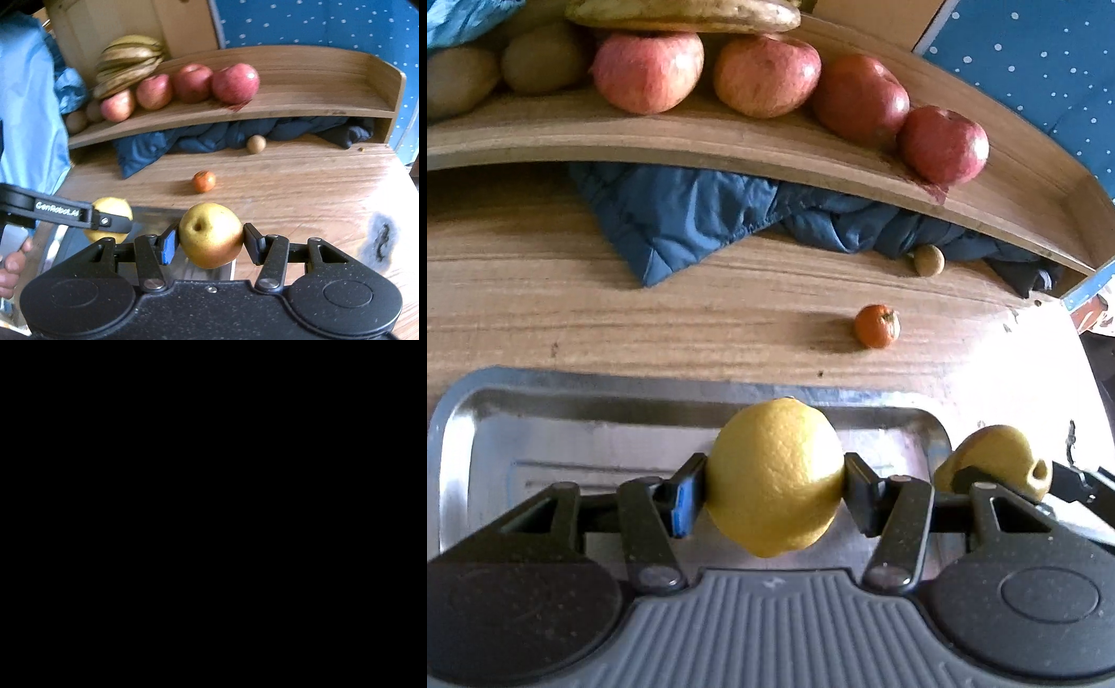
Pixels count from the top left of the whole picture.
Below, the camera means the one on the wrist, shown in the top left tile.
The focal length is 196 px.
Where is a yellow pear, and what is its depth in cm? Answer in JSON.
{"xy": [210, 235], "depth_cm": 12.0}
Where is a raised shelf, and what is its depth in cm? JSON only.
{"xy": [301, 104], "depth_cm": 24.5}
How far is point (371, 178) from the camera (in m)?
0.213
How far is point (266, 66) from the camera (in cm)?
28.8
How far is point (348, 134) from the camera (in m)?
0.249
